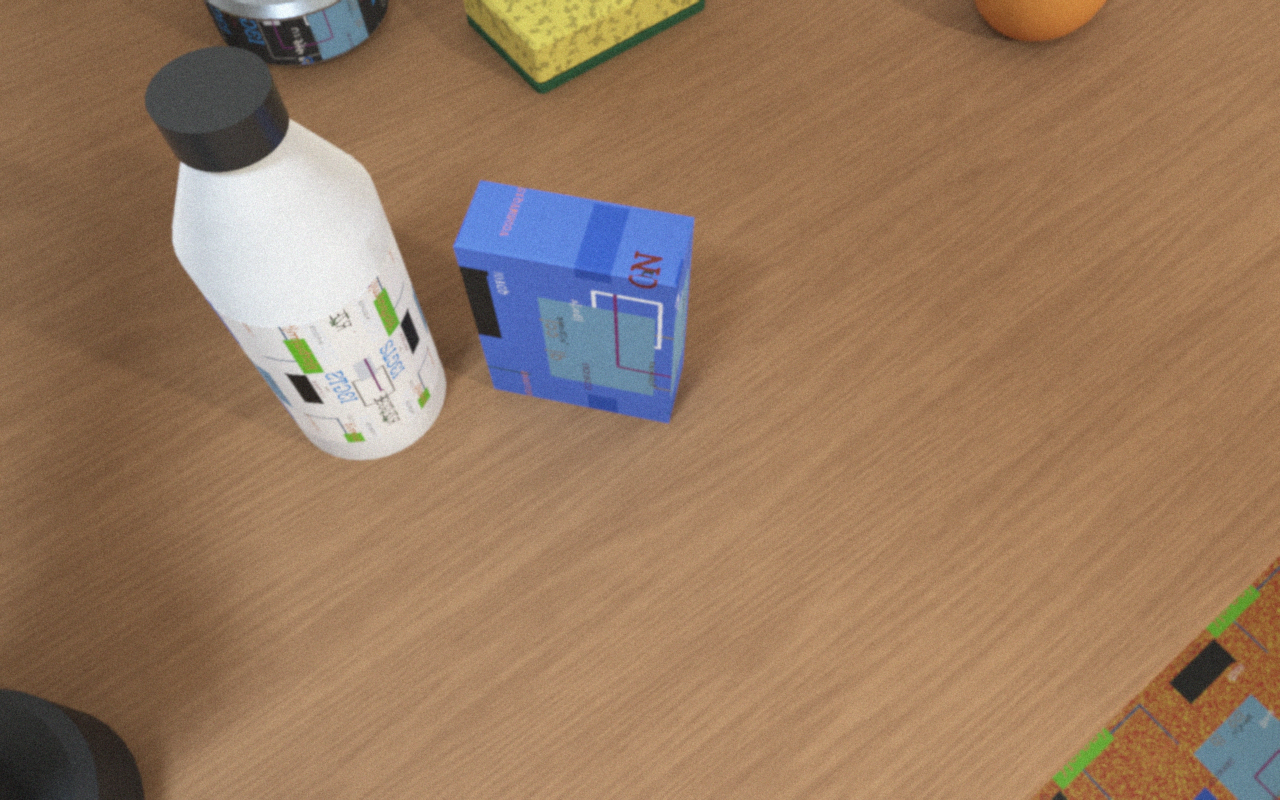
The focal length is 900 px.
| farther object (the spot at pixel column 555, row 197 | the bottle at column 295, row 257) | the spot at pixel column 555, row 197 |
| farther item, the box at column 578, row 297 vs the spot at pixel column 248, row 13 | the spot at pixel column 248, row 13 |
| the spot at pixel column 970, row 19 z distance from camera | 45.5 cm |
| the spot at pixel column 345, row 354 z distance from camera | 27.8 cm |
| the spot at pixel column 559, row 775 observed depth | 28.4 cm |
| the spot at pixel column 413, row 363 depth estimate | 31.0 cm |
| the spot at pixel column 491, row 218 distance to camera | 27.8 cm |
